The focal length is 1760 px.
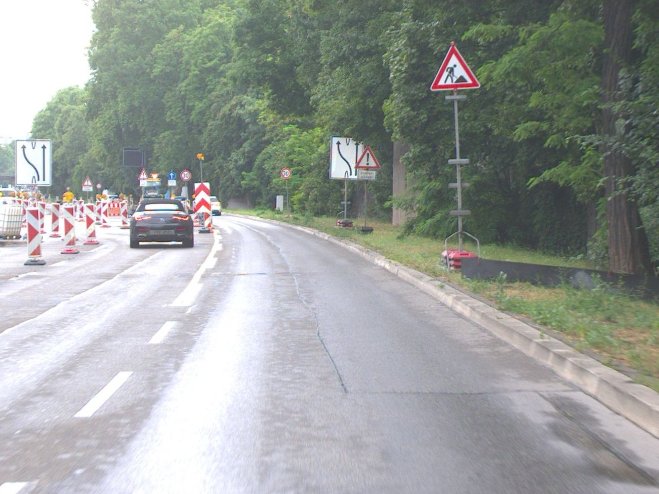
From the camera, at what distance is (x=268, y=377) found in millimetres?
14851

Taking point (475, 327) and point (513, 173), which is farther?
point (513, 173)

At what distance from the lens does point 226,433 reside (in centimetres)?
1159

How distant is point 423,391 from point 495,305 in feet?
23.7

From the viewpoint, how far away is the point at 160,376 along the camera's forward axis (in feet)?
49.0

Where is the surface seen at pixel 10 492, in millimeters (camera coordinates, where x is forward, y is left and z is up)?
(9093, 1639, -1255)

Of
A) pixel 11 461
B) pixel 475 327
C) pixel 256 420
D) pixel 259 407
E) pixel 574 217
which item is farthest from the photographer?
pixel 574 217

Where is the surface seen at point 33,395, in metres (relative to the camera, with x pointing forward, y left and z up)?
(13.58, 2.28, -1.14)

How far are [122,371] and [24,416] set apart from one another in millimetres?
3059

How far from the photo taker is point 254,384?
562 inches

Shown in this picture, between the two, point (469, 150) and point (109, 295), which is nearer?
point (109, 295)

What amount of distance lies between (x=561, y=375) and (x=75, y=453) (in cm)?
575

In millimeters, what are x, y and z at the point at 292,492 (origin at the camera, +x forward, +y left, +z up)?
(9126, 189, -1259)

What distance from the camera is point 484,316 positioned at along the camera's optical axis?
21.3m

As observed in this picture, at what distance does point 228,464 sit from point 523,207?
36.9 m

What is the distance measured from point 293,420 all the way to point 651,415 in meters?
2.43

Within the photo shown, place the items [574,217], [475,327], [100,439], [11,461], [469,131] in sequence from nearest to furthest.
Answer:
[11,461]
[100,439]
[475,327]
[469,131]
[574,217]

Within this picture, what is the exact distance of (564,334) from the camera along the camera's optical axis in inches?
664

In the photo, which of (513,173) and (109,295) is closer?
(109,295)

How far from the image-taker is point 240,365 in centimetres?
1635

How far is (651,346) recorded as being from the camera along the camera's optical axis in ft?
50.8

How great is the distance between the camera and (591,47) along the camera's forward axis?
1147 inches

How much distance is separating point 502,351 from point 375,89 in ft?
157
